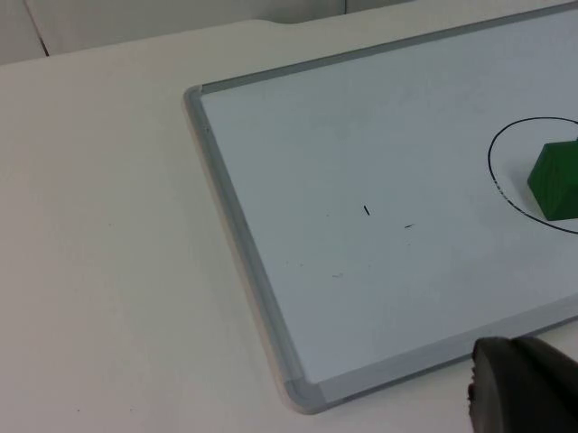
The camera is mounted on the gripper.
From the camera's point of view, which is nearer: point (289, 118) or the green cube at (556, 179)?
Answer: The green cube at (556, 179).
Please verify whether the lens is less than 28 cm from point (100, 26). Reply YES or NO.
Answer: NO.
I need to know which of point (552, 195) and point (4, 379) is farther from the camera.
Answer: Point (552, 195).
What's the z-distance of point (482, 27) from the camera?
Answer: 69.0 cm.
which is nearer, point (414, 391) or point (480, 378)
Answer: Point (480, 378).
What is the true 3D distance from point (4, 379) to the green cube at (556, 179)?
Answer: 46.2 cm.
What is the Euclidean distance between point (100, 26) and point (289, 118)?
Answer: 27.5 cm.
